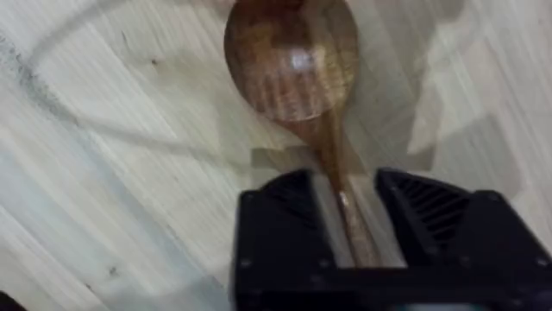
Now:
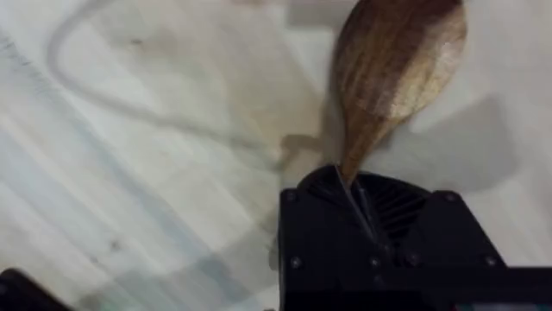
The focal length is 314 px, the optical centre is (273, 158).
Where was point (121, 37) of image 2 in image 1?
[138, 55]
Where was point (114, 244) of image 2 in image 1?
[112, 270]
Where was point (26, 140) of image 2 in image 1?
[24, 157]
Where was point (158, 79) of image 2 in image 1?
[174, 100]
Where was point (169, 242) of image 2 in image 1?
[172, 270]
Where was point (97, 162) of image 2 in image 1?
[101, 184]
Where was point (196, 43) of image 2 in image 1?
[217, 66]
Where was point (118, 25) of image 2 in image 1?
[136, 43]
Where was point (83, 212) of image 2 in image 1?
[80, 236]
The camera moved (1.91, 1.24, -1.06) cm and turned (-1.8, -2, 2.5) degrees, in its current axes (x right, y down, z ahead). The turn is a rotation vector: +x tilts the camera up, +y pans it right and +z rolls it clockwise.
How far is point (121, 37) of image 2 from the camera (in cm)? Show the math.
In image 1: (138, 55)
Lens distortion: small
Without the rotation = (138, 55) rotated by (1.8, 2, -2.5) degrees = (145, 51)
Shift in x = 145 - 121 = 24 px
Pixels from centre = 145 - 273 = -128 px
Depth = (focal length * move right - pixels from centre * move ahead) / shift = (314 * 1.91 - (-128) * (-1.06)) / 24 = (599.74 - 135.68) / 24 = 464.06 / 24 = 19.3 cm
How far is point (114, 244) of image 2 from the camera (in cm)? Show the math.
In image 1: (112, 270)
Lens distortion: small
Without the rotation = (112, 270) rotated by (1.8, 2, -2.5) degrees = (132, 264)
Shift in y = 264 - 244 = 20 px
Pixels from centre = 264 - 158 = 106 px
Depth = (focal length * move down - pixels from centre * move ahead) / shift = (314 * 1.24 - 106 * (-1.06)) / 20 = (389.36 - (-112.36)) / 20 = 501.72 / 20 = 25.1 cm
